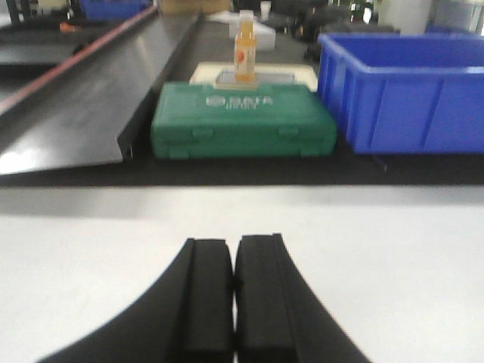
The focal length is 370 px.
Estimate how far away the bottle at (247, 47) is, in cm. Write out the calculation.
True span ≈ 6.2 cm
Edges: (234, 47), (256, 48)
Apparent span = √((256 - 234)² + (48 - 47)²) = 22 px
Depth = focal length × true span / apparent span = 370 × 6.2 / 22 = 104.3 cm
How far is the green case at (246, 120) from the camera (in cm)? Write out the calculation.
True span ≈ 32.8 cm
Edges: (153, 120), (333, 120)
Apparent span = 333 - 153 = 180 px
Depth = focal length × true span / apparent span = 370 × 32.8 / 180 = 67.4 cm
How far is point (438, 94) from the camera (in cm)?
66.0
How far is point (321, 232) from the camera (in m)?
0.58
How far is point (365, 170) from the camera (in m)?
0.70
